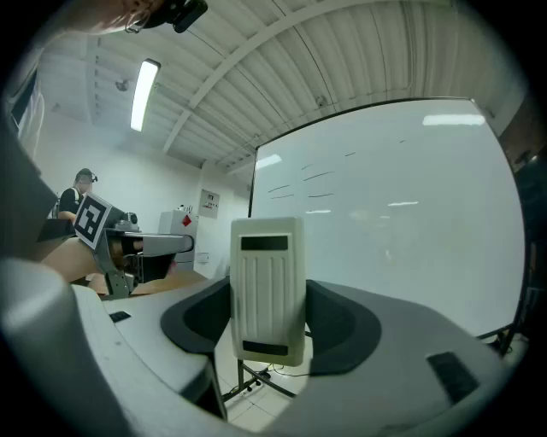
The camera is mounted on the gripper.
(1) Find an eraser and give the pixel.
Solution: (267, 291)
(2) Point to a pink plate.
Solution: I don't see the pink plate anywhere in the frame.
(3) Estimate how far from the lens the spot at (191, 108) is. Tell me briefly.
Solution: Approximately 106.8 cm.
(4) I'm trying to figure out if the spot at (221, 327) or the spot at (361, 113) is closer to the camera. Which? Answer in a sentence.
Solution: The spot at (221, 327) is nearer the lens.
